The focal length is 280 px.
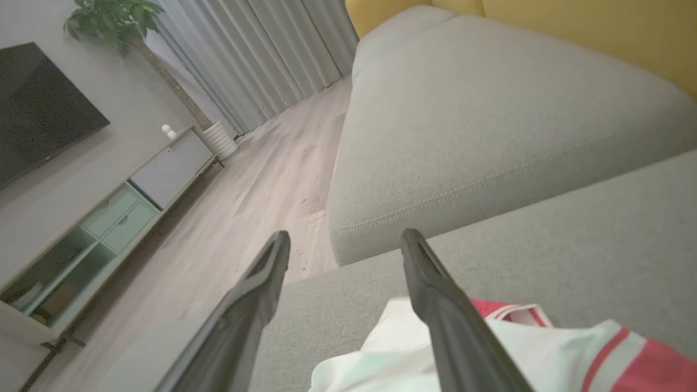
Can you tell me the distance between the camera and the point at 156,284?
153.0cm

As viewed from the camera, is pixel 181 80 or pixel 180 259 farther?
pixel 181 80

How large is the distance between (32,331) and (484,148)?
2.18 meters

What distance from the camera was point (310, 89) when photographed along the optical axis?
3468mm

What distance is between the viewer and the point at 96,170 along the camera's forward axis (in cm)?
207.6

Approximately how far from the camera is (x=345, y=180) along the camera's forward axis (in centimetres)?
57.1

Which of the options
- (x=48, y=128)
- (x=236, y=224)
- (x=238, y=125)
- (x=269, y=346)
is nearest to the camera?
(x=269, y=346)

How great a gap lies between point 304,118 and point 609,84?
2.53 meters

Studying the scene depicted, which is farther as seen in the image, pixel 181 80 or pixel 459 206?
pixel 181 80

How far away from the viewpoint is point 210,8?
10.024 ft

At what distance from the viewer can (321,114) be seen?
2535mm

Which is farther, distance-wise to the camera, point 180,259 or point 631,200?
point 180,259

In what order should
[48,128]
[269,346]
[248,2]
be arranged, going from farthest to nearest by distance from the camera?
[248,2] → [48,128] → [269,346]

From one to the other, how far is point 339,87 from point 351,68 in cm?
45.4

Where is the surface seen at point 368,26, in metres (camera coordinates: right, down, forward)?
(0.155, -1.349, 2.351)

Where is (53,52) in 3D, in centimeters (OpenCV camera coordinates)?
(-226.9, -111.3, 208.9)

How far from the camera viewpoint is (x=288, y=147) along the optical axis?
227.2 centimetres

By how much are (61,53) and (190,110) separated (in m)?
1.07

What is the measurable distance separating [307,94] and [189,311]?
9.588 feet

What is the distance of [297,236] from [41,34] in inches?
105.93

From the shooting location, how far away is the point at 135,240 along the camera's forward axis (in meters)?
1.84

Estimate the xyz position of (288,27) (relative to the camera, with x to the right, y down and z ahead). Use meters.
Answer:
(-0.647, -1.795, 3.124)

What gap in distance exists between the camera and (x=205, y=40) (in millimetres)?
3220
